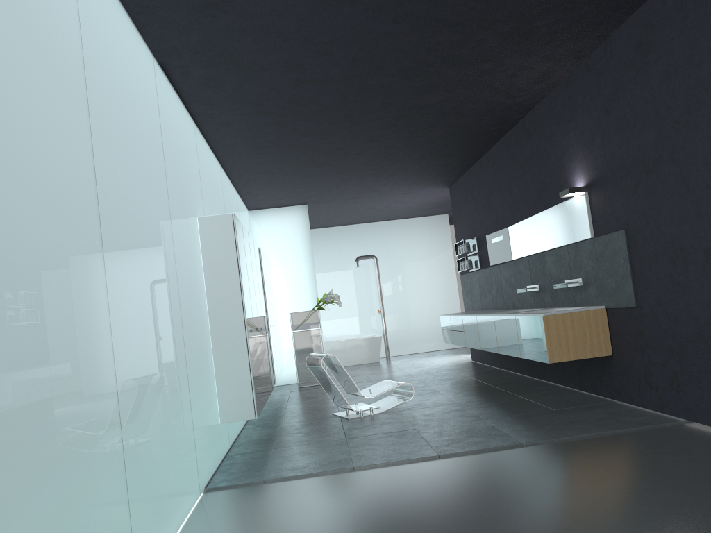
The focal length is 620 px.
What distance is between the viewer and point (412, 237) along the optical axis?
17.2 m

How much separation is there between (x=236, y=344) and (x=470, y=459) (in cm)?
274

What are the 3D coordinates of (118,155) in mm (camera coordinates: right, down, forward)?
(-1512, -796, 3925)

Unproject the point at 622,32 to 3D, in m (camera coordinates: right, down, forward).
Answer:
(2.57, -2.39, 5.93)

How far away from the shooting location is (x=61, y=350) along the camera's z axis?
270 centimetres

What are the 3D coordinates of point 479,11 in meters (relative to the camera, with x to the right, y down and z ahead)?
(1.06, -2.31, 5.28)

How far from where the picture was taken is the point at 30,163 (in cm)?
261

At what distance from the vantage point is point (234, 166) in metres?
9.44

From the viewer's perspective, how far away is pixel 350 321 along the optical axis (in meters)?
17.0

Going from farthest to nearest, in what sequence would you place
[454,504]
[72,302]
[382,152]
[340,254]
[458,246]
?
[340,254] → [458,246] → [382,152] → [454,504] → [72,302]

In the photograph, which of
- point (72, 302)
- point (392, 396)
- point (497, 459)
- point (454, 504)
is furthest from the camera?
point (392, 396)

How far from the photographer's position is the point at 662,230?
5664 mm

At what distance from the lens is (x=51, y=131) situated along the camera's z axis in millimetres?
2881

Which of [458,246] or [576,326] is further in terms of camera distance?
[458,246]

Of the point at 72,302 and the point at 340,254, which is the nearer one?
the point at 72,302

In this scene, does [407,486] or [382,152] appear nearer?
[407,486]

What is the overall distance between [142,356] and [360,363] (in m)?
12.0

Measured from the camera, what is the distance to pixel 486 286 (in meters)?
11.4

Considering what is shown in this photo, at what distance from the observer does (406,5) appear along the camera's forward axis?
5.03 metres

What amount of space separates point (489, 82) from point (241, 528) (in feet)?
17.8

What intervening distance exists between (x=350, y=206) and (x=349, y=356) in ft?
13.0

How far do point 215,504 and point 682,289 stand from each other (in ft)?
14.4

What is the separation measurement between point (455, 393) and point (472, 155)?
4208 millimetres
